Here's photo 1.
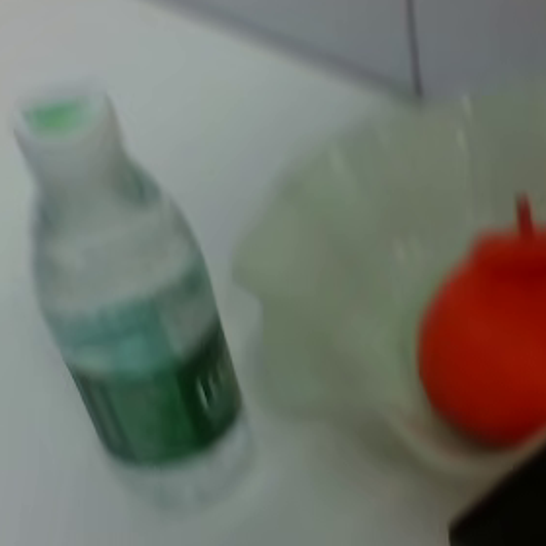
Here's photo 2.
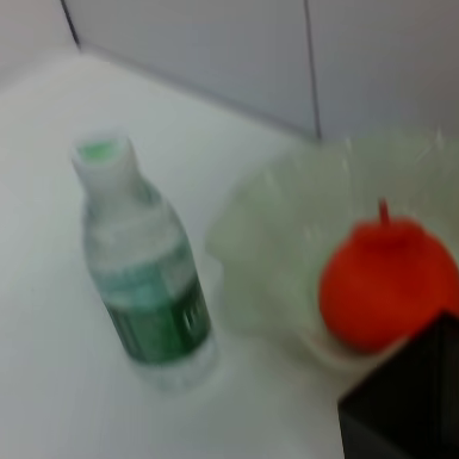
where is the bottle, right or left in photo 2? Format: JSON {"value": "left"}
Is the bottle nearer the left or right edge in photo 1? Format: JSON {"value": "left"}
